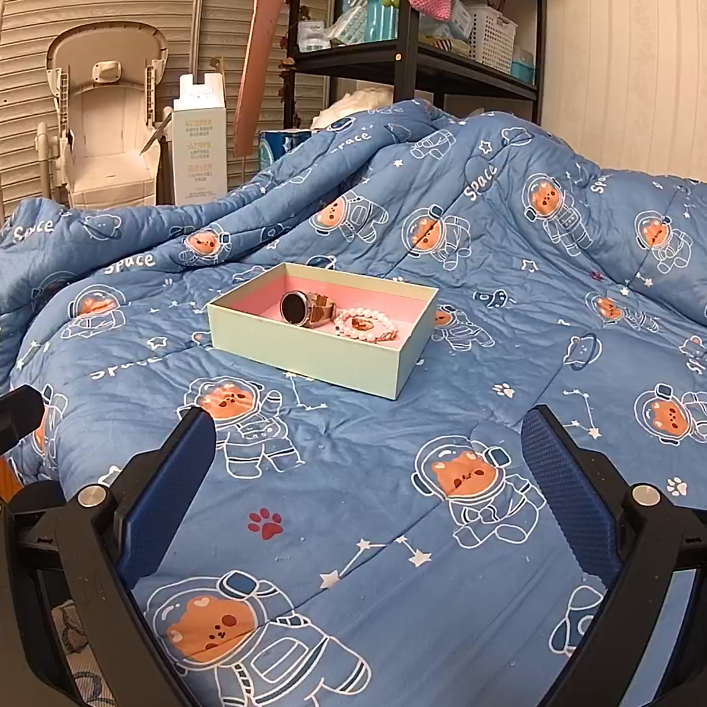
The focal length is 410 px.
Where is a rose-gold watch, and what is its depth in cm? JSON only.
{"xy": [301, 307], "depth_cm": 44.4}
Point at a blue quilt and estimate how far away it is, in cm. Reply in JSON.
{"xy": [368, 561], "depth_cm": 19.7}
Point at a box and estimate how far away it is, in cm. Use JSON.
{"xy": [197, 156], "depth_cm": 76.5}
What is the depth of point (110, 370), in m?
0.327
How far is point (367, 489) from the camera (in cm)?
25.1
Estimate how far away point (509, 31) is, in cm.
112.4
